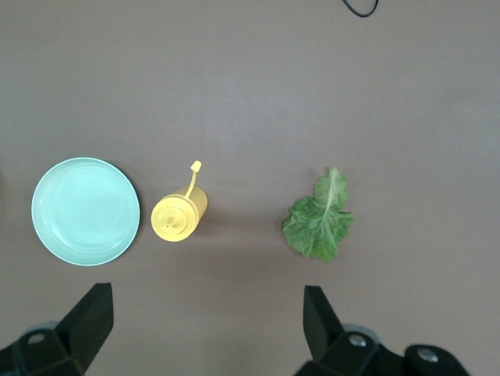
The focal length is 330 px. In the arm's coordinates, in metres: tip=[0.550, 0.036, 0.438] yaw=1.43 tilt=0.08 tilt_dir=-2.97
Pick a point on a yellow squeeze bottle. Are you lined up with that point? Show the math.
Yellow squeeze bottle: at (177, 213)
Spot straight below the gripper: (230, 198)
Gap right in the image ≈ -0.067 m
Gap up in the image ≈ -0.001 m
Image right, in the arm's axes = (cos(yaw), sin(yaw)) = (cos(1.43), sin(1.43)) = (0.140, 0.990)
Image up, in the arm's axes = (-sin(yaw), cos(yaw)) = (-0.990, 0.140)
Move = gap right × image right + gap up × image up = -0.067 × (0.140, 0.990) + (-0.001) × (-0.990, 0.140) = (-0.008, -0.066) m
Target = tip + move = (0.550, 0.036) + (-0.008, -0.066) = (0.542, -0.030) m
Length of the move = √((-0.008)² + (-0.066)²) = 0.066 m
Lined up (within 0.02 m)? 0.066 ≥ 0.02, so no
